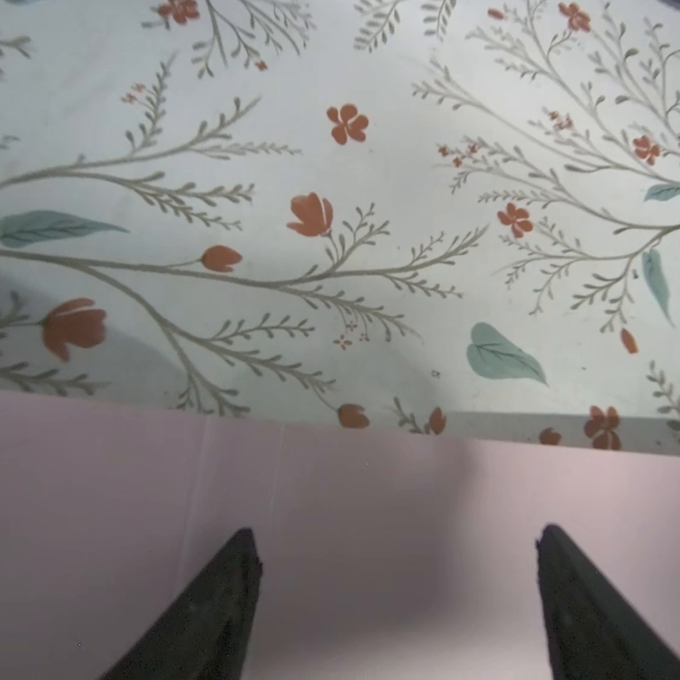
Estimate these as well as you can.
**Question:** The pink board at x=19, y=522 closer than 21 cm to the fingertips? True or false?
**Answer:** true

